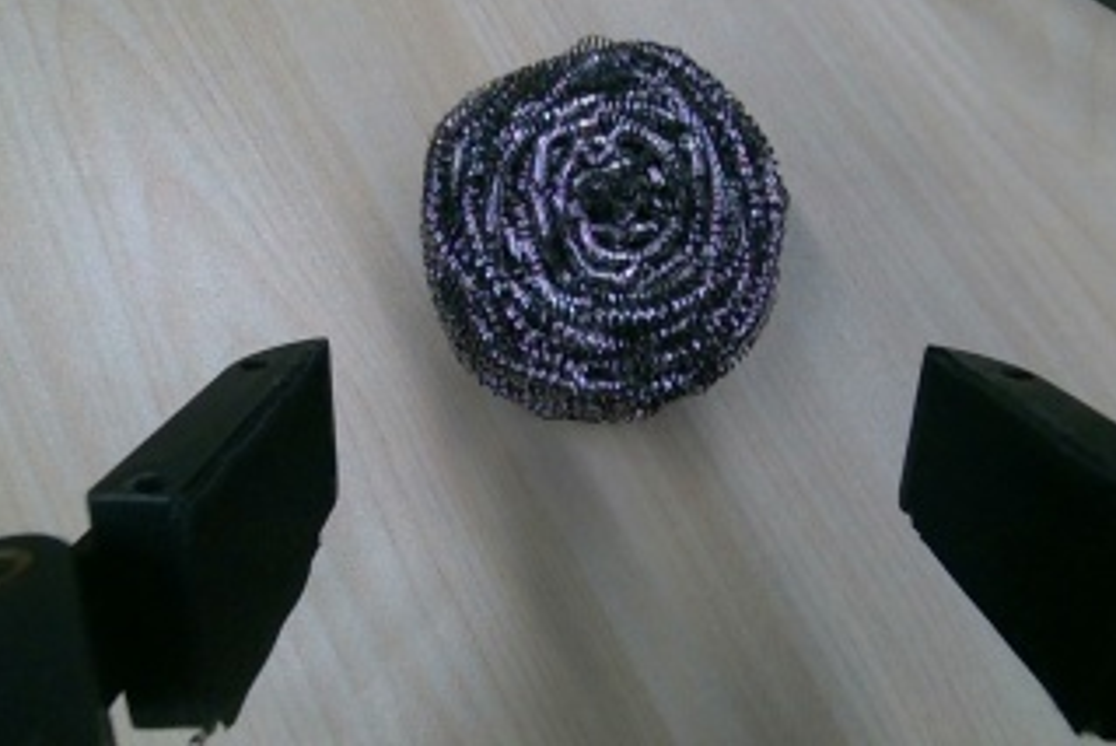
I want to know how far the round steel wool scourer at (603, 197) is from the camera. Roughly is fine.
approx. 0.11m
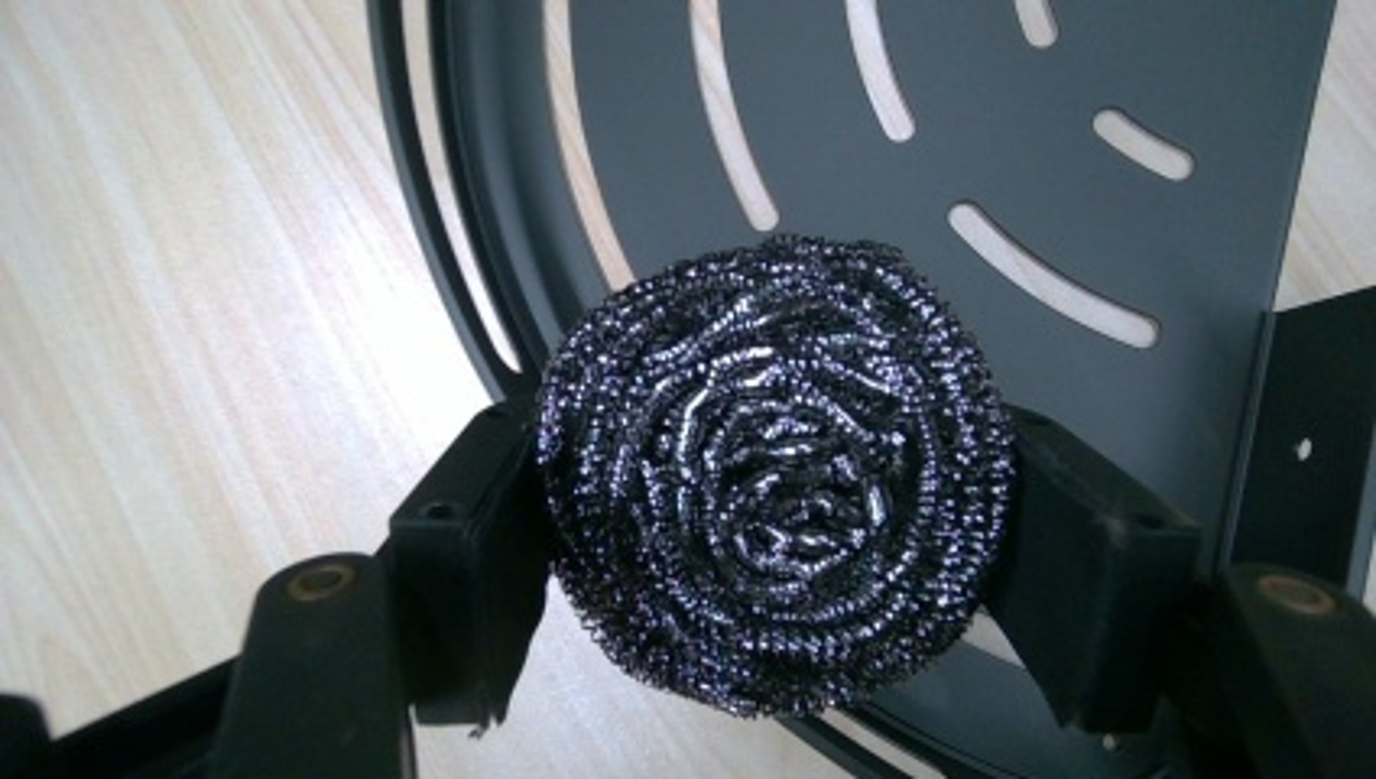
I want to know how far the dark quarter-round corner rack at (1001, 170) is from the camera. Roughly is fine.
approx. 0.17m
